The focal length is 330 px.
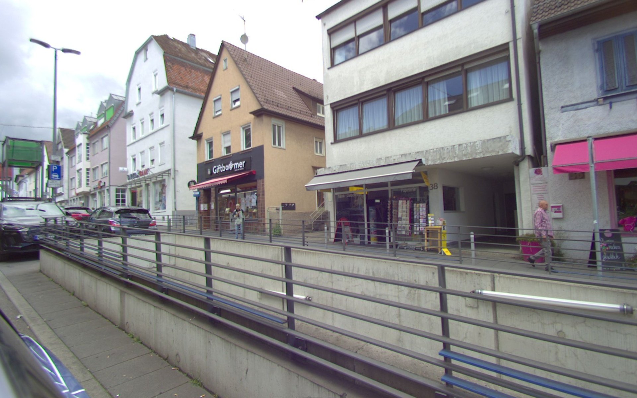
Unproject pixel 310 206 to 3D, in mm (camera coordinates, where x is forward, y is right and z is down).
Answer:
(20528, -220, 544)

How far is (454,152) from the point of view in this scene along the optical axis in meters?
10.4

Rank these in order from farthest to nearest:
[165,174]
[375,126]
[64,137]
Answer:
[64,137] > [165,174] > [375,126]

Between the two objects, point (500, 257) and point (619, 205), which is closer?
point (619, 205)

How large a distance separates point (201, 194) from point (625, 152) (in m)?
21.1

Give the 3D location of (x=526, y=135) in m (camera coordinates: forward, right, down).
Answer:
(9.81, 6.29, -1.79)

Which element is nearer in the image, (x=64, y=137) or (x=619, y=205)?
(x=619, y=205)

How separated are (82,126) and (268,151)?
4007cm

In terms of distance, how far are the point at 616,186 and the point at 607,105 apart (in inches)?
81.2

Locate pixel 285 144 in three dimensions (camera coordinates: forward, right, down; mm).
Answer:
(19406, -1655, -3071)

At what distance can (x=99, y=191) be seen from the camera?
3755 centimetres

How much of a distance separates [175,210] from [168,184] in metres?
2.13

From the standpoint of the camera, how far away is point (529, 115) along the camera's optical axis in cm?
993

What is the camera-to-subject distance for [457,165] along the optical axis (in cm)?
1158

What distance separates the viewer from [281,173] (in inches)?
747

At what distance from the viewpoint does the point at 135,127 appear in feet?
100

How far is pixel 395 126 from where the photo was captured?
1305 cm

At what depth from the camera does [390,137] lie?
1296cm

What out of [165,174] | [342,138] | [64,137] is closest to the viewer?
[342,138]

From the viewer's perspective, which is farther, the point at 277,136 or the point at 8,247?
the point at 277,136

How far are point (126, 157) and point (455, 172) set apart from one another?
35.3m

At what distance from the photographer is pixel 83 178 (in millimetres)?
39542

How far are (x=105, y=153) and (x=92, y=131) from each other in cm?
736
